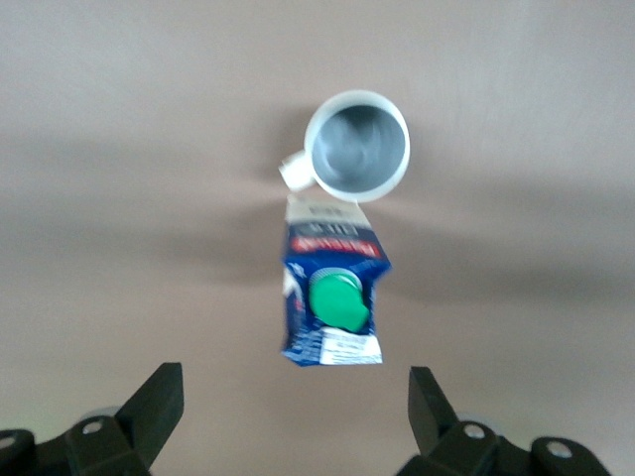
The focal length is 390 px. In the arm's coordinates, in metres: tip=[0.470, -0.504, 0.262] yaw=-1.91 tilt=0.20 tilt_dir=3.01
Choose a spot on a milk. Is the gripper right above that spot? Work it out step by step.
Milk: at (332, 300)
Where the gripper would land: (298, 311)
Error right in the image ~ 0.020 m
Error up in the image ~ 0.008 m
Image right, in the arm's axes = (cos(yaw), sin(yaw)) = (cos(-1.91), sin(-1.91)) = (-0.333, -0.943)
Image up, in the arm's axes = (-sin(yaw), cos(yaw)) = (0.943, -0.333)
Move = error right * image right + error up * image up = 0.020 * (-0.333, -0.943) + 0.008 * (0.943, -0.333) = (0.001, -0.022) m
Target = tip + move = (0.470, -0.504) + (0.001, -0.022) = (0.471, -0.526) m
Length of the move = sqrt(0.001**2 + (-0.022)**2) = 0.022 m
Lined up (within 0.02 m)? 0.022 >= 0.02, so no
